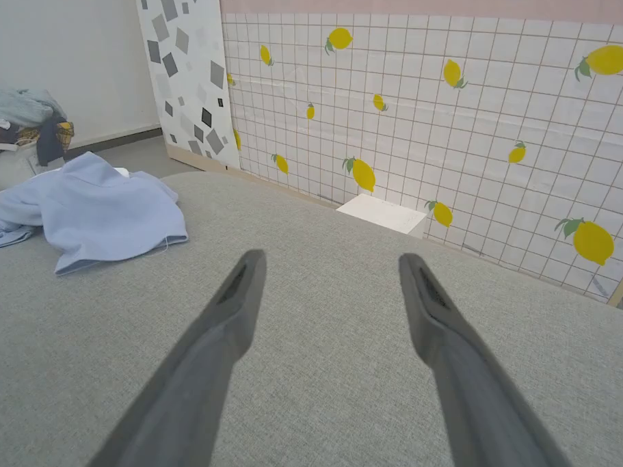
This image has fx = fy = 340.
Q1. Estimate, in the real 3D scene, the distance from the surface at x=459, y=439 to the surface at x=178, y=194.
A1. 547 mm

Q2. Judging from the image, how far is the surface at x=345, y=300 from the surface at x=228, y=22?
A2. 1111 mm

Q3. The surface at x=252, y=114 further away than the surface at x=48, y=296? Answer yes or no.
A3. Yes

Q4. Quick one: depth of the surface at x=459, y=439?
A4. 63 mm

Q5. Please tell me the depth of the surface at x=178, y=194 as seen from the camera.
A5. 545 mm

